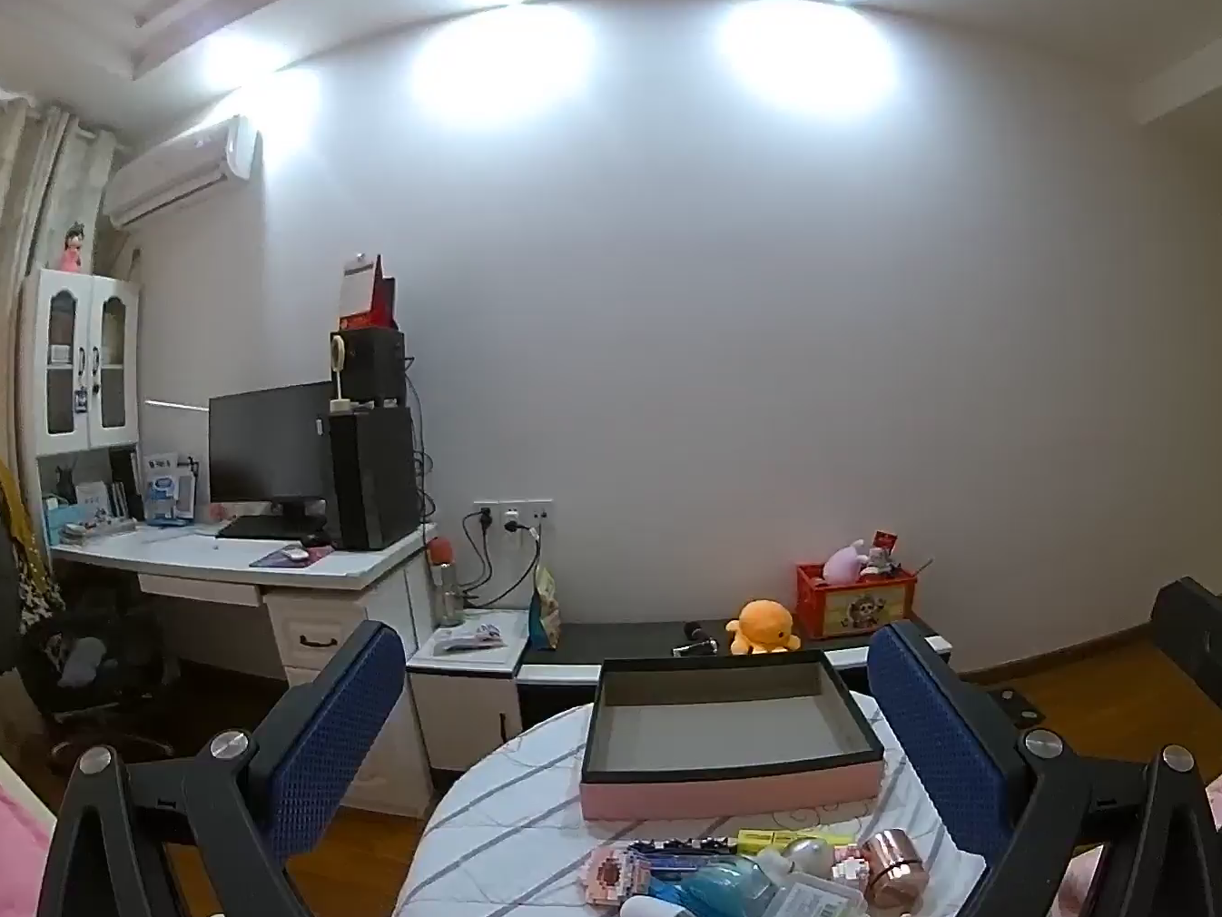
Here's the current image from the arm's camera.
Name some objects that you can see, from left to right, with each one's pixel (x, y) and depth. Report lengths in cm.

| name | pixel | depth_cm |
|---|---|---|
| black computer monitor | [267, 445] | 147.8 |
| black computer tower | [374, 498] | 132.9 |
| pink cardboard box | [708, 737] | 56.0 |
| orange plush toy | [762, 626] | 136.8 |
| small plush doll | [845, 566] | 147.8 |
| red toy box | [862, 606] | 143.6 |
| rose gold metal cup | [898, 877] | 28.7 |

